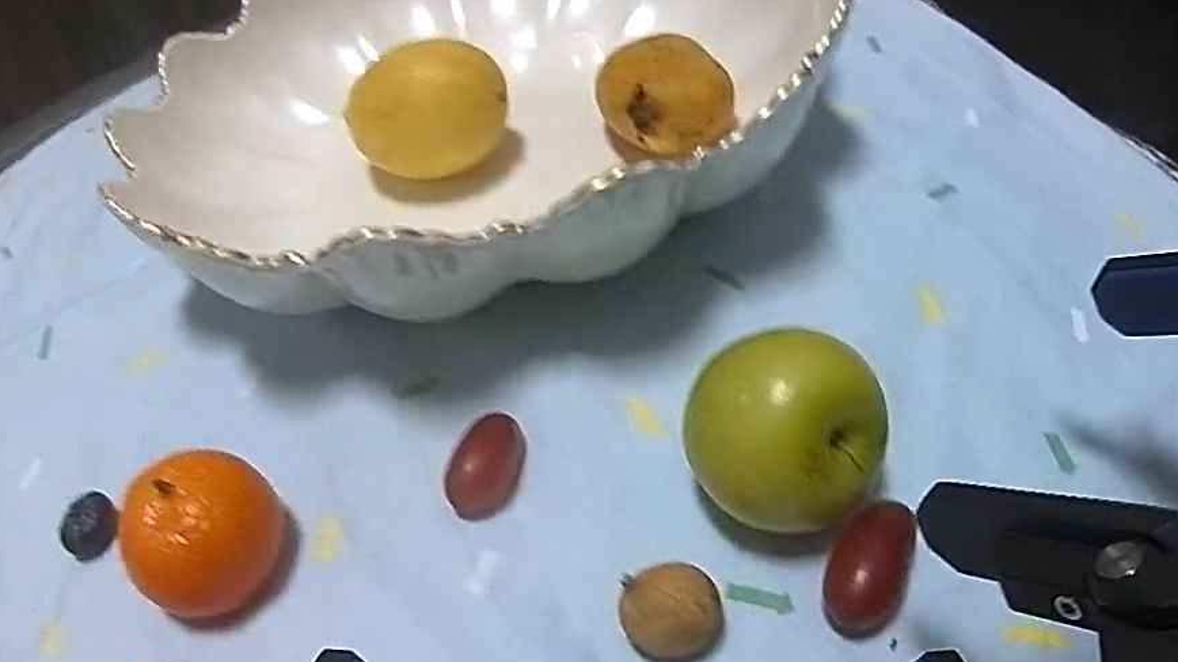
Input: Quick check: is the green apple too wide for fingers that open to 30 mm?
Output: yes
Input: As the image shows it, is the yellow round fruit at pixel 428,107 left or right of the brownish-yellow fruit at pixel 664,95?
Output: left
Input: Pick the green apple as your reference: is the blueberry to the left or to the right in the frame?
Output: left
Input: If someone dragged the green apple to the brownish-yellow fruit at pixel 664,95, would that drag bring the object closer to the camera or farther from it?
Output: farther
